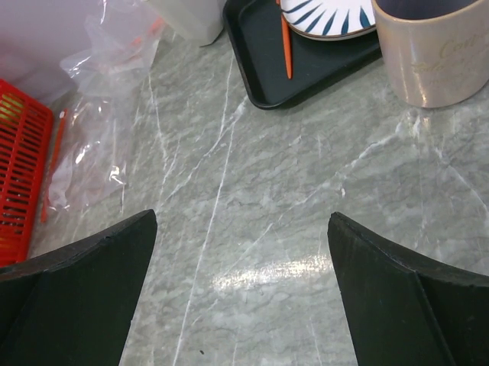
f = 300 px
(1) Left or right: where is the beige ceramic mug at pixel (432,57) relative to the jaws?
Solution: right
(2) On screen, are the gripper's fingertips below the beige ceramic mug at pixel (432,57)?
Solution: yes
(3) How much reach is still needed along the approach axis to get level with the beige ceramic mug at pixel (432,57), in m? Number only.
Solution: 0.128
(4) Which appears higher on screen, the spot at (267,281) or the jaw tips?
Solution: the jaw tips
